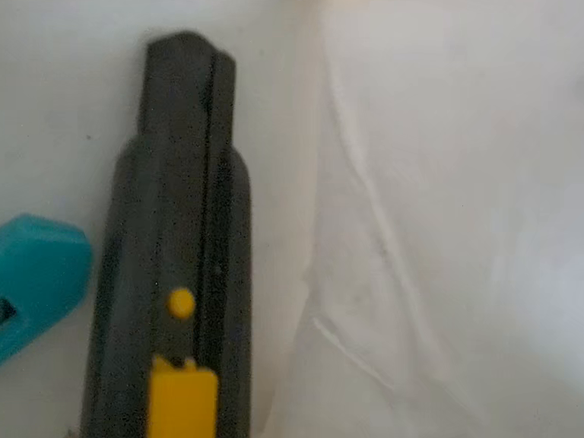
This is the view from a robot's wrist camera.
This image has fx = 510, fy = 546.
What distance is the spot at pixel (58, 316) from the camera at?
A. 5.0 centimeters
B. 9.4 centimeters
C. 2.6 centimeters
B
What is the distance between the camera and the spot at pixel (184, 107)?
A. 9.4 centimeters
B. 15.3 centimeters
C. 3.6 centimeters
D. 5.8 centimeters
A
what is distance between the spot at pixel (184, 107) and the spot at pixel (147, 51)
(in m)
0.012 meters
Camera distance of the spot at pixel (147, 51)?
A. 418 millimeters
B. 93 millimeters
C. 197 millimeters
B
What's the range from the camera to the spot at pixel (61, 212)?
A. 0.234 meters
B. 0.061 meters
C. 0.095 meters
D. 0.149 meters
C
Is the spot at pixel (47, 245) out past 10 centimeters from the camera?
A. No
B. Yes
A
